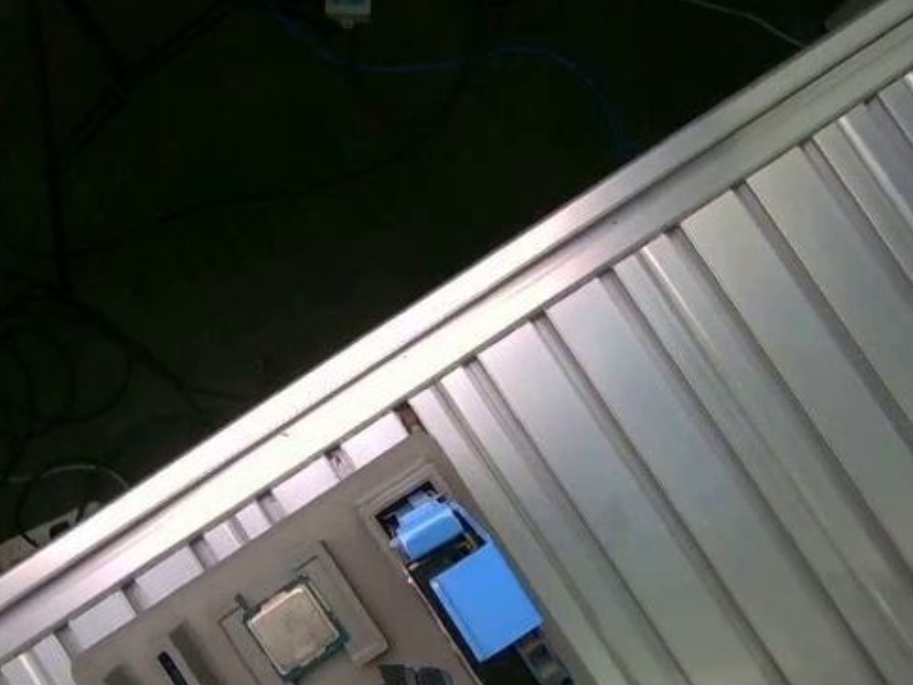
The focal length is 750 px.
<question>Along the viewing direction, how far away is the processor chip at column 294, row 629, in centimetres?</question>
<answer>34.1</answer>
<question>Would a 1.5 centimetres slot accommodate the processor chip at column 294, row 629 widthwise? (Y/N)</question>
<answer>N.</answer>
